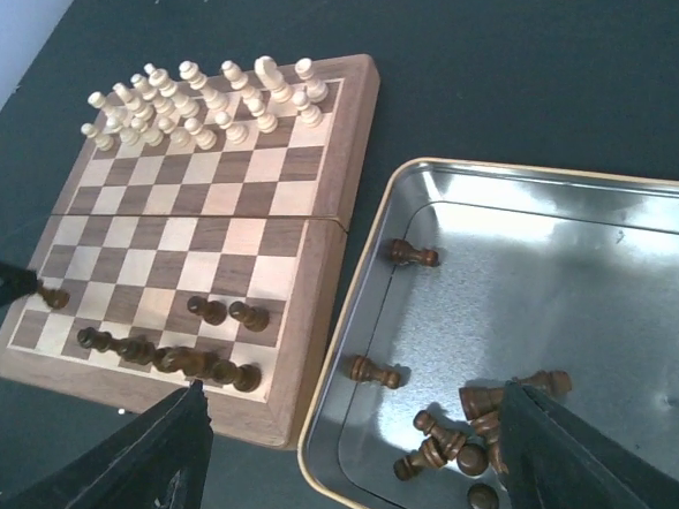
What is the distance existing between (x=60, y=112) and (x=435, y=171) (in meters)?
0.488

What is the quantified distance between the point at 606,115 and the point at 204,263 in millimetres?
286

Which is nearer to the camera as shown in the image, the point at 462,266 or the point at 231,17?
the point at 462,266

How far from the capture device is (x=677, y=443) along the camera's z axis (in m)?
0.206

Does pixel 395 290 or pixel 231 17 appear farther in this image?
pixel 231 17

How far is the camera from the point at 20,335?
36.7 cm

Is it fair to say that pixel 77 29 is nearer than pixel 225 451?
No

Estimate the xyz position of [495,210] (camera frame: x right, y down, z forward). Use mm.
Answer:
(98, -28, 283)

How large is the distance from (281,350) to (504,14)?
0.302 meters

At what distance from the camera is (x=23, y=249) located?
1.482 feet

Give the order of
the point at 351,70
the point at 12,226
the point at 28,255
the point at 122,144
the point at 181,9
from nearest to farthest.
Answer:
the point at 351,70 < the point at 122,144 < the point at 28,255 < the point at 12,226 < the point at 181,9

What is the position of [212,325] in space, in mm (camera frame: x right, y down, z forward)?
(-84, 47, 301)

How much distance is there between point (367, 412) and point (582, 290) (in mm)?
140

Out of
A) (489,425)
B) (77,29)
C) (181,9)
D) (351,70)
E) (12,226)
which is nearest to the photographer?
(489,425)

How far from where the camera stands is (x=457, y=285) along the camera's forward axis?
0.899 feet

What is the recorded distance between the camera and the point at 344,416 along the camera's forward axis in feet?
0.866

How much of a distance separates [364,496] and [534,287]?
148mm

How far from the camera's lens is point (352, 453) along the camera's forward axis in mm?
258

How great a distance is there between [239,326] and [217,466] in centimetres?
9.1

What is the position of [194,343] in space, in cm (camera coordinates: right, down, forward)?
(-9.7, 6.0, 30.1)

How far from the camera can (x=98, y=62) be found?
1.784ft

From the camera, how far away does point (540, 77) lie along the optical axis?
31.2 centimetres

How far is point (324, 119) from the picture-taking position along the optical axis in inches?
13.26
